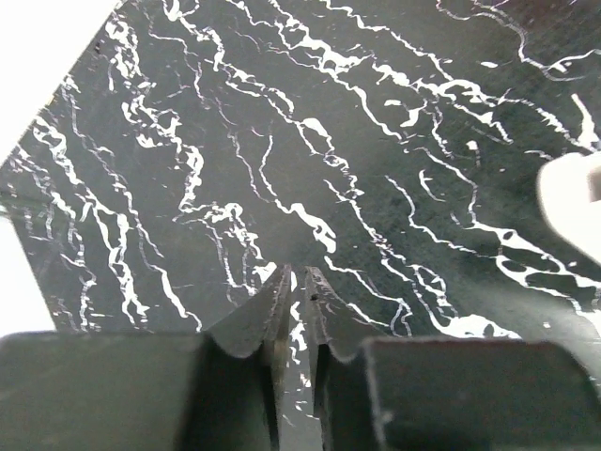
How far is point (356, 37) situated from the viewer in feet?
0.992

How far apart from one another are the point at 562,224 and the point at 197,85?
34.8 cm

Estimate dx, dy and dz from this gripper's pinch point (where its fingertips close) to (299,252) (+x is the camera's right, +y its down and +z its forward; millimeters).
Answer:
(0, -1, 142)

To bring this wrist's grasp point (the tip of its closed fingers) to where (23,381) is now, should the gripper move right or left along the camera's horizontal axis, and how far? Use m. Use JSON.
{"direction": "left", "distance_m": 0.023}

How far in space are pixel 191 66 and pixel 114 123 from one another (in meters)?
0.116

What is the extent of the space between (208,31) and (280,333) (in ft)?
1.253

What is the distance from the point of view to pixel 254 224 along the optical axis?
0.313m

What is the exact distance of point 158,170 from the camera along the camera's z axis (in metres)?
0.372

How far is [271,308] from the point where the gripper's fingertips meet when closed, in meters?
0.052

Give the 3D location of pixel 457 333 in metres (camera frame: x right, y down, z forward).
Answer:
(0.101, 0.067, 0.235)

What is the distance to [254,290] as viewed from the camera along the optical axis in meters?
0.302

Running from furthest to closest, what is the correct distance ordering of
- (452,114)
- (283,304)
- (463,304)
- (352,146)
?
1. (352,146)
2. (452,114)
3. (463,304)
4. (283,304)

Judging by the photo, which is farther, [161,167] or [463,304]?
[161,167]

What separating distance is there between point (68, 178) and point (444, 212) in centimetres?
42.1

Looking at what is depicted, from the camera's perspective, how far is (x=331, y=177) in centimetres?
29.0

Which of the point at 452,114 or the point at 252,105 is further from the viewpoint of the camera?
the point at 252,105

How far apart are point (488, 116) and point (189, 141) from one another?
0.867 ft

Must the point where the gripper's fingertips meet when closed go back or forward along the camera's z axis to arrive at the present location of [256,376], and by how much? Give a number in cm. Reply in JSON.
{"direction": "back", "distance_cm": 10.4}

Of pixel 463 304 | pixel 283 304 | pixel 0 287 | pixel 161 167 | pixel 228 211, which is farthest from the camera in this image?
pixel 0 287

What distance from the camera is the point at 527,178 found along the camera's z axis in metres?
0.234

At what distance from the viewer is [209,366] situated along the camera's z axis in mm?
33

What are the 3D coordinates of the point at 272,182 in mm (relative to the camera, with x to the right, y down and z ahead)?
(-25, -39, 312)

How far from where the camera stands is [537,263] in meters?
0.223

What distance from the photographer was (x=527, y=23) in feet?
0.817

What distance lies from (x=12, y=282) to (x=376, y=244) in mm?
441

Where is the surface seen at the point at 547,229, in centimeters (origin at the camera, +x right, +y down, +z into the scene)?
(15.2, 0.0, 22.4)

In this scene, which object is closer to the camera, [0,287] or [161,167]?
[161,167]
